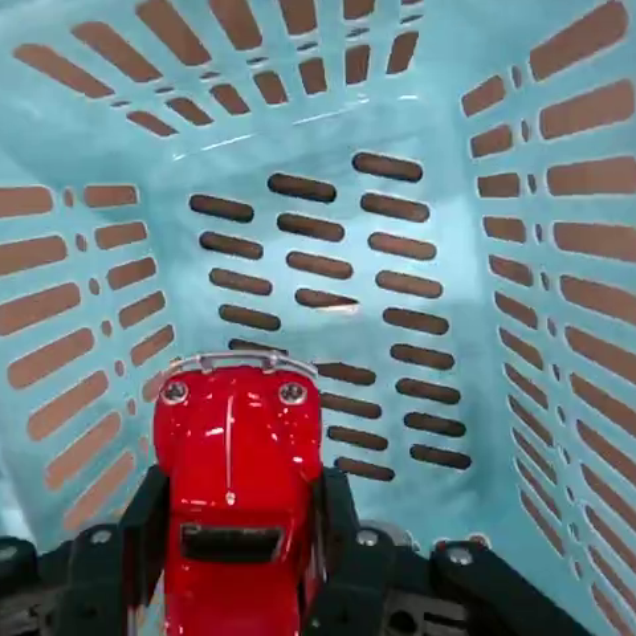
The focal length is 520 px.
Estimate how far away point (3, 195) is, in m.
0.180
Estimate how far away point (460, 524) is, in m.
0.319
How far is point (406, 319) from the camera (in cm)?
29.6
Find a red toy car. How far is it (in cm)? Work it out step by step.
Location: (239, 429)
Opposite edges: (170, 494), (310, 494)
Apparent size = 310 - 170 = 140 px
Physical size ~ 3.5 cm
Depth = focal length * physical size / apparent size = 520 * 3.5 / 140 = 13.0 cm
